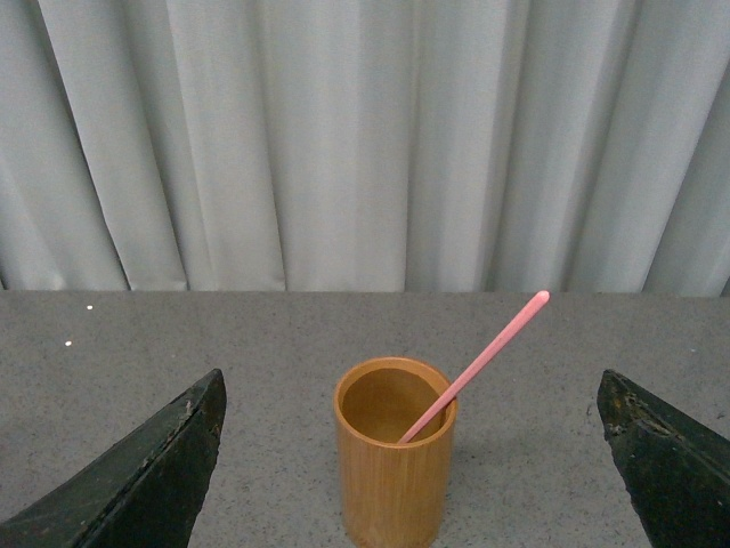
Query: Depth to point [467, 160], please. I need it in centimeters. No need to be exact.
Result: 56 cm
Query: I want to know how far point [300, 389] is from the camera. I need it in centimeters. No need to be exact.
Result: 48 cm
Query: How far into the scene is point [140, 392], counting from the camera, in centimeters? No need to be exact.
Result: 48 cm
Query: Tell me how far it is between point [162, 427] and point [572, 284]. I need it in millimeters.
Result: 717 mm
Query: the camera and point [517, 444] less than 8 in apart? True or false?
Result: False
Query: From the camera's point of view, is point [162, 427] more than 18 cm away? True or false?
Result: False
